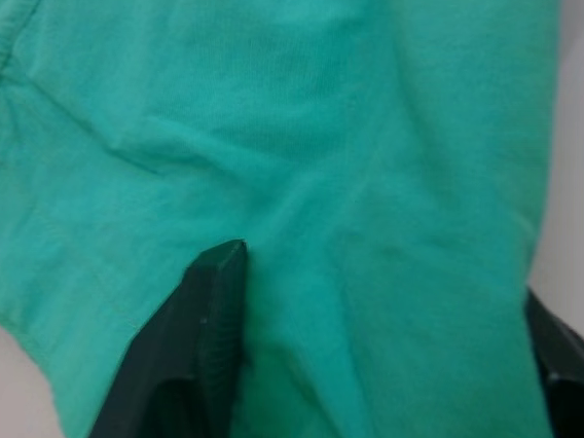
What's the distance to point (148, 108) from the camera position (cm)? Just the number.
10.5
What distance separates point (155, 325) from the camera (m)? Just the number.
0.069
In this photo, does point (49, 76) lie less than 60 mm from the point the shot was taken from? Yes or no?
No.
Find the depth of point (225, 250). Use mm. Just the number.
85
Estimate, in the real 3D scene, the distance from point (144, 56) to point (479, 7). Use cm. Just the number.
8.1
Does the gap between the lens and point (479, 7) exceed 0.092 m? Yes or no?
No.
